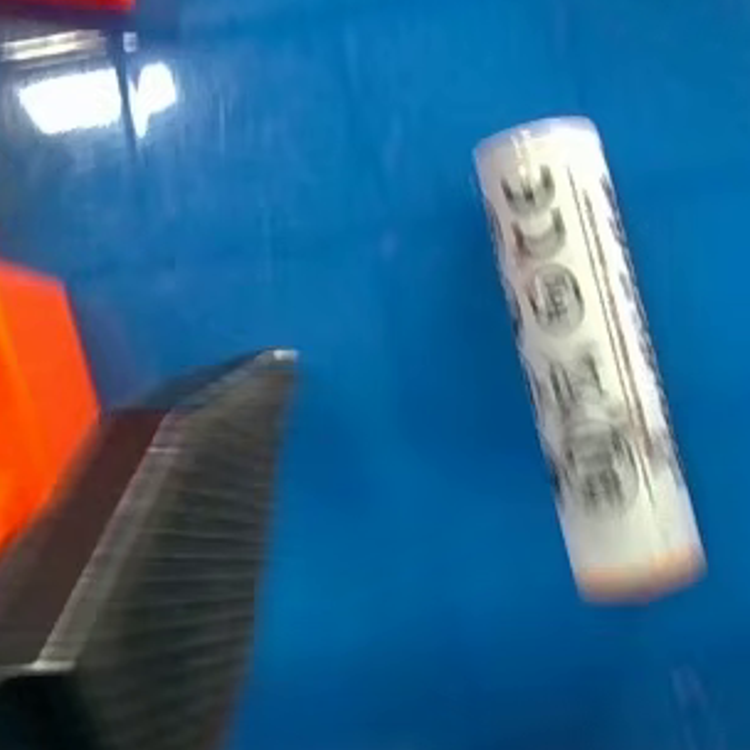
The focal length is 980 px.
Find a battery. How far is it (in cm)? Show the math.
Location: (583, 361)
Edges: (525, 375), (650, 344)
Span in the image = sqrt((650 - 525)^2 + (375 - 344)^2) = 129 px
Physical span: about 1.5 cm
Distance from the camera = focal length * physical span / span in the image = 980 * 1.5 / 129 = 11.4 cm
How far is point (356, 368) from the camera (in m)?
0.125
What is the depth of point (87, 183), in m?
0.126
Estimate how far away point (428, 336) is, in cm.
12.6
